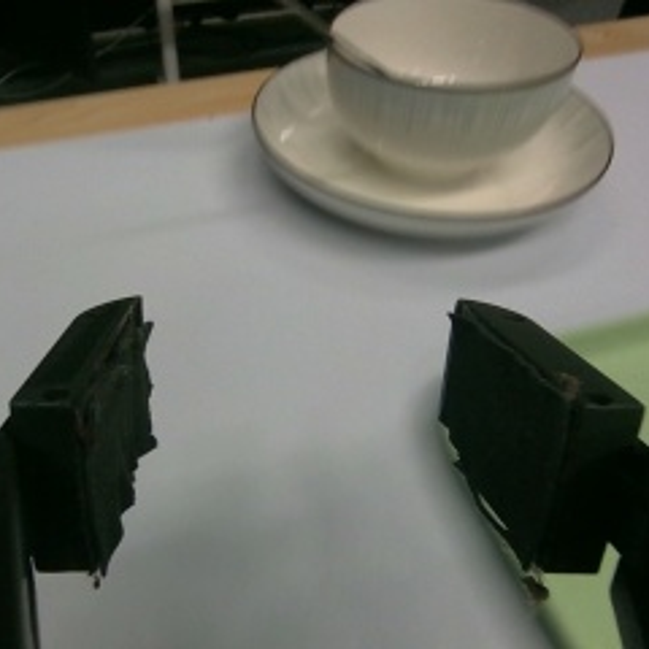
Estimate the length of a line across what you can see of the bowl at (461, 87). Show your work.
Actual span ≈ 10.5 cm
Edge pixels: (328, 89), (569, 89)
Span in the image = 569 - 328 = 241 px
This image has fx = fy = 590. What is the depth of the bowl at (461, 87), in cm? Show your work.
Depth = focal length · actual span / span in the image = 590 · 10.5 / 241 = 25.7 cm
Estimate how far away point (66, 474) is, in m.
0.072
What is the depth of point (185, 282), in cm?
26.8
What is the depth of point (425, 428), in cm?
21.3
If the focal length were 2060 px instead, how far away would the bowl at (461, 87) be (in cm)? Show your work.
Depth = focal length · actual span / span in the image = 2060 · 10.5 / 241 = 89.8 cm
